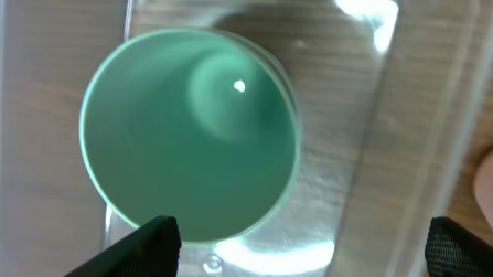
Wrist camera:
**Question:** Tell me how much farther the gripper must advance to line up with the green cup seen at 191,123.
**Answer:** around 11.5 centimetres

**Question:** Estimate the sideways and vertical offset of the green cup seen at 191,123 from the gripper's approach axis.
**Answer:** 6.3 centimetres left; 2.5 centimetres down

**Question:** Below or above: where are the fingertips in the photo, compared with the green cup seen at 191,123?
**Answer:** below

